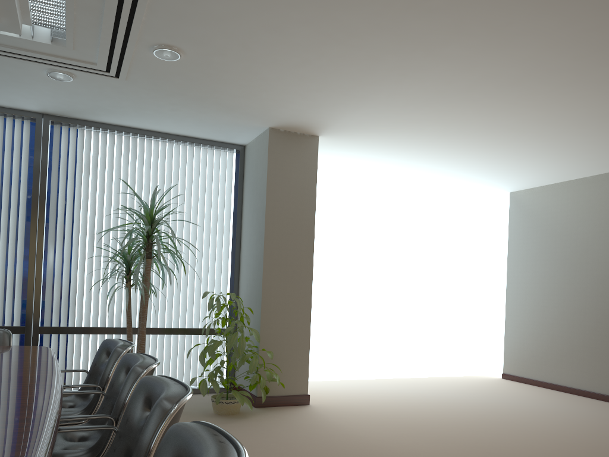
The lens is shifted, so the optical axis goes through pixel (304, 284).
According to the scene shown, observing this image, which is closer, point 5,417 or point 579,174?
point 5,417

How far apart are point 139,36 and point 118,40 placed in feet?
0.56

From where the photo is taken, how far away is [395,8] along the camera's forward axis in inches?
127

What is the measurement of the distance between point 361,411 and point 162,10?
4.20 metres

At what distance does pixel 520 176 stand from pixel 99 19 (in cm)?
593

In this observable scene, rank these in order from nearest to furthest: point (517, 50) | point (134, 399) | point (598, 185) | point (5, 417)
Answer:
point (5, 417) → point (134, 399) → point (517, 50) → point (598, 185)

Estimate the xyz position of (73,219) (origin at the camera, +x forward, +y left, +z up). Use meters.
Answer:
(5.83, 2.57, 0.72)

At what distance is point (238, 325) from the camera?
532 centimetres

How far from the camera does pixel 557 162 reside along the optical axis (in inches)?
261

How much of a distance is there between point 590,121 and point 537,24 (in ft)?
7.04

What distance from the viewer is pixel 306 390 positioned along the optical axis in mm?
5900

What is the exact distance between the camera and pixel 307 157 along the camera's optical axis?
5.89m

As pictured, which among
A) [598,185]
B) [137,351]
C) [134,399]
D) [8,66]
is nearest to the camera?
[134,399]

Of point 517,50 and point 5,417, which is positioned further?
point 517,50

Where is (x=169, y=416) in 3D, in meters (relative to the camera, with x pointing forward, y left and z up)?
(1.90, 0.49, -0.48)

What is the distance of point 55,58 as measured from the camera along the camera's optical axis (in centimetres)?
415

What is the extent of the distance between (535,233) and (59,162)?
669 centimetres

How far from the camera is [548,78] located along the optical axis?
4148 millimetres

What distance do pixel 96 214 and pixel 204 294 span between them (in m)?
1.71

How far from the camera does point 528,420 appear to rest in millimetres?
5586

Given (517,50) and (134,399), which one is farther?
(517,50)

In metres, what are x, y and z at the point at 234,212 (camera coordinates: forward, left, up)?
(6.54, 0.87, 0.89)

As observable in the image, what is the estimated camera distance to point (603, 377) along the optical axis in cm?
695
